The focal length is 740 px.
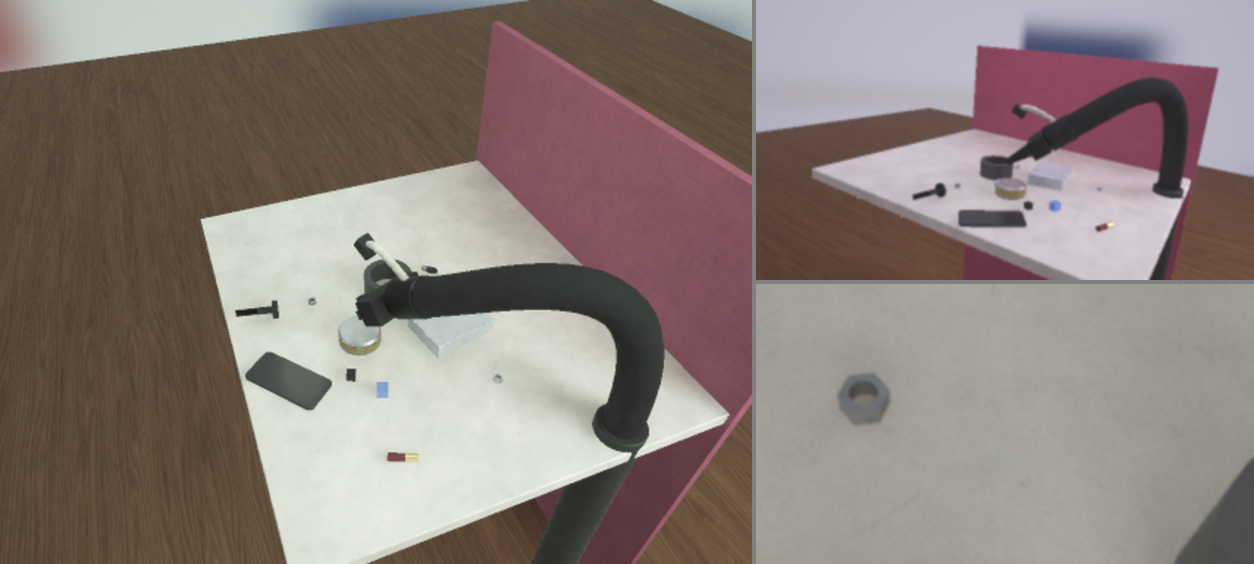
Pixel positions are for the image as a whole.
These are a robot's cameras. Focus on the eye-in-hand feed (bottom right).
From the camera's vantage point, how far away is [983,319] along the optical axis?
0.285 m

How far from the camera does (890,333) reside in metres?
0.278

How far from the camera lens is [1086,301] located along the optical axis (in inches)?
11.60

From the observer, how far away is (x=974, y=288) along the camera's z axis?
29.4 cm

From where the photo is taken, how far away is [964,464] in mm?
250

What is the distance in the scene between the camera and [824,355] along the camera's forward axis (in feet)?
0.884

